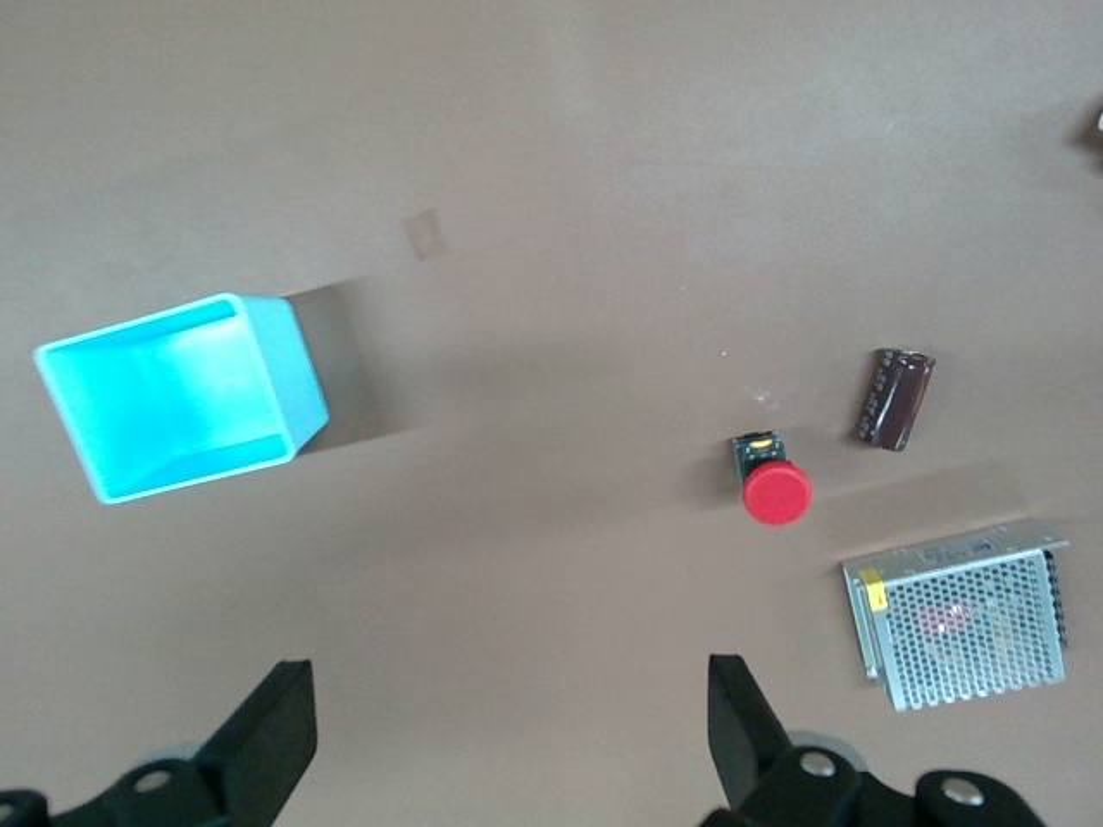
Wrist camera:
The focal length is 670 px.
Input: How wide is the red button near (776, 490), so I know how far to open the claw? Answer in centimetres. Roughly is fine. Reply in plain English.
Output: The red button near (776, 490) has a width of 4 centimetres.
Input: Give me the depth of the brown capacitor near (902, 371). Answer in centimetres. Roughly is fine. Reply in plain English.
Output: Along the camera's viewing axis, the brown capacitor near (902, 371) is 41 centimetres out.
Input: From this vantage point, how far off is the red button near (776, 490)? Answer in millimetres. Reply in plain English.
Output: The red button near (776, 490) lies at roughly 383 millimetres from the camera.
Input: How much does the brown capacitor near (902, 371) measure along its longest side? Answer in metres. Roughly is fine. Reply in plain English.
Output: The maximum extent of the brown capacitor near (902, 371) is roughly 0.06 metres.
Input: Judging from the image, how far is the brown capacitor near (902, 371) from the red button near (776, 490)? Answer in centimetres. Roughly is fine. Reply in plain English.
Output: Measured in 3D, the distance from the brown capacitor near (902, 371) to the red button near (776, 490) is 11 centimetres.
